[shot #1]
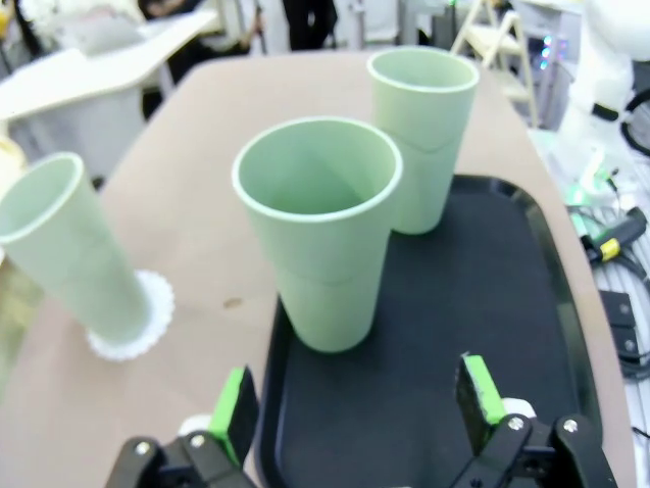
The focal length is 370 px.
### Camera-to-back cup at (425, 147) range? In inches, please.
10.7 in.

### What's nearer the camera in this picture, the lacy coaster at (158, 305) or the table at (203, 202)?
The lacy coaster.

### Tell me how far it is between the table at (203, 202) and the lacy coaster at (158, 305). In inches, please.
5.5 in.

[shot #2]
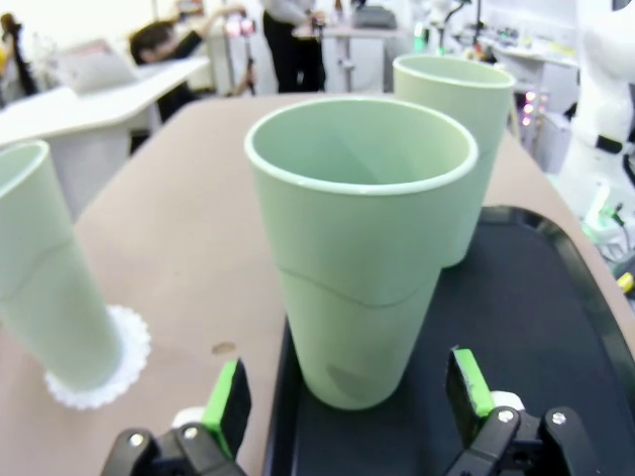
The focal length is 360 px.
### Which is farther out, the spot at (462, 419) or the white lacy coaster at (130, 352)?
The white lacy coaster at (130, 352).

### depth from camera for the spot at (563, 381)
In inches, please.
8.2 in.

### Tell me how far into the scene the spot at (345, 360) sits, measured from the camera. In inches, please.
6.4 in.

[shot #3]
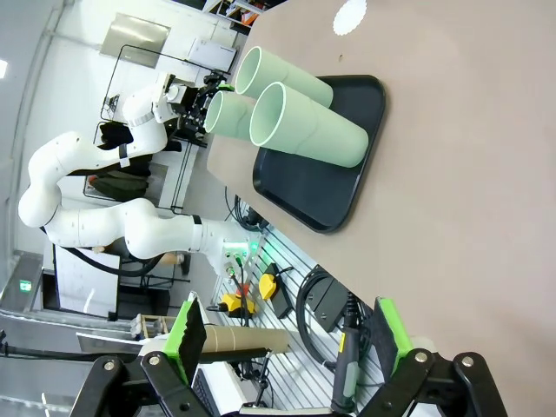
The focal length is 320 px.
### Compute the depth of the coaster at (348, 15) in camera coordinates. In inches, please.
19.6 in.

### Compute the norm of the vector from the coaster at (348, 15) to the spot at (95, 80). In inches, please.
117.8 in.

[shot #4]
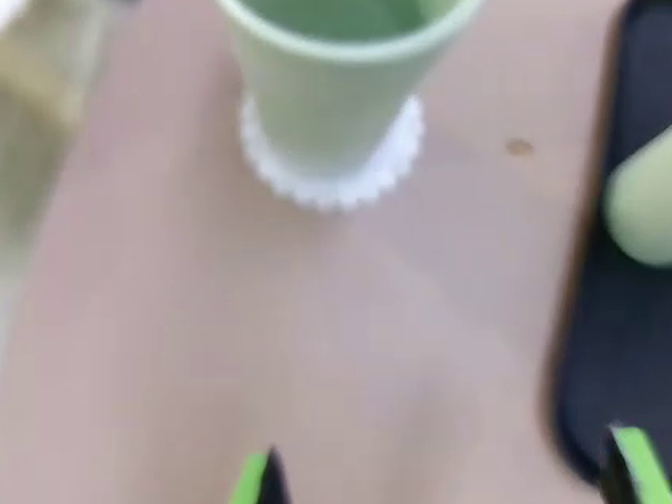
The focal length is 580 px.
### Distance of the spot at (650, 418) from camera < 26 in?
Yes.

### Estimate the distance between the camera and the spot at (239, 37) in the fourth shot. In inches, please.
6.3 in.

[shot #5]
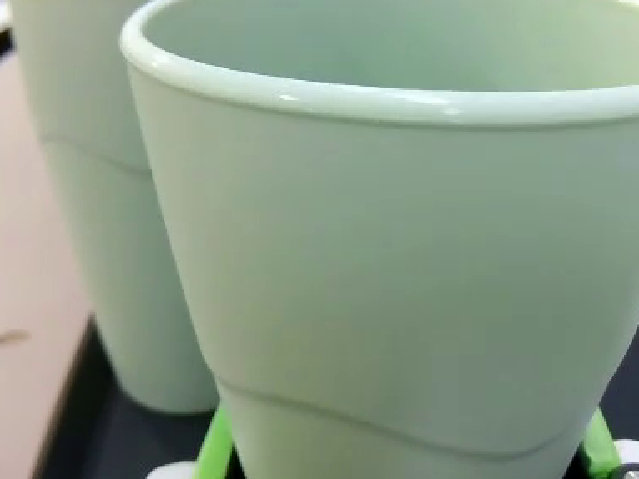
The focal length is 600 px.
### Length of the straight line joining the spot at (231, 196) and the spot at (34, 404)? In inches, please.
8.5 in.

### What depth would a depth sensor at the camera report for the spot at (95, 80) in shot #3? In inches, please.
103.0 in.

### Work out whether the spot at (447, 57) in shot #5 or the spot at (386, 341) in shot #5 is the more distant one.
The spot at (447, 57) in shot #5.

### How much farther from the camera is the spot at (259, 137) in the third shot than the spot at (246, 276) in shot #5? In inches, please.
12.8 in.

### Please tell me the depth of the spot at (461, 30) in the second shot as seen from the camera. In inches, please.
87.2 in.

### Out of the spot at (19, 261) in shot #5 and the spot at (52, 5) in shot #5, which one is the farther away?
The spot at (19, 261) in shot #5.

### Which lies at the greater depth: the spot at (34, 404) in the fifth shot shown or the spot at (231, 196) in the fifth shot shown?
The spot at (34, 404) in the fifth shot shown.

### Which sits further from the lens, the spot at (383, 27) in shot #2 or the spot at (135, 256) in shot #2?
The spot at (383, 27) in shot #2.

